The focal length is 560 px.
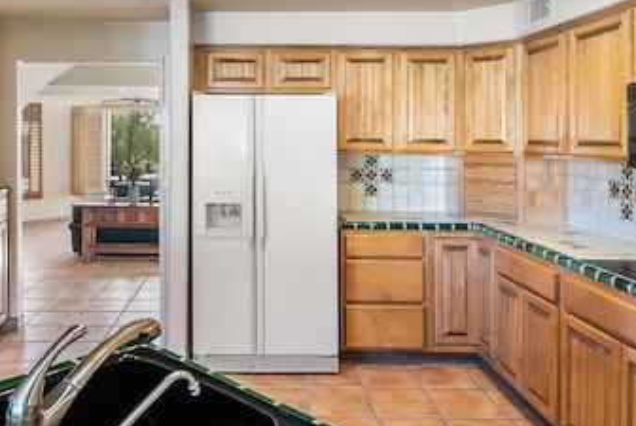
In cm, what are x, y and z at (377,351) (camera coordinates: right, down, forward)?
(36, 87, 386)

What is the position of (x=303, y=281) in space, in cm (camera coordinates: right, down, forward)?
(-11, 41, 357)

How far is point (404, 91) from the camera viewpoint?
3920mm

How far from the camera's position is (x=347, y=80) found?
3.86m

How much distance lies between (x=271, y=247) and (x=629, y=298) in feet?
6.10

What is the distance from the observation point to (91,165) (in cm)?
954

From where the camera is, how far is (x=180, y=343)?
3.53 metres

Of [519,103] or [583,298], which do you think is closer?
[583,298]

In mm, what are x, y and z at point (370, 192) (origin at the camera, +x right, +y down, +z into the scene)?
(365, -170, 4276)

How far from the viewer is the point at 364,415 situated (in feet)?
10.4

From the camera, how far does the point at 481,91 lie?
3883 millimetres

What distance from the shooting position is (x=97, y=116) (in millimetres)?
9371

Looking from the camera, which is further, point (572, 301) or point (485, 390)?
point (485, 390)

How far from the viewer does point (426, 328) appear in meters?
3.82

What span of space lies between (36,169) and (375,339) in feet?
24.5

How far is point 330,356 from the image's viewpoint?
3643 mm

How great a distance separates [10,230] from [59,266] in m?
2.38

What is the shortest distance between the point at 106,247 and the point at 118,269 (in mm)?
573

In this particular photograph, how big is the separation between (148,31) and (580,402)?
341 cm

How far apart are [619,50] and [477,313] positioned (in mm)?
1776
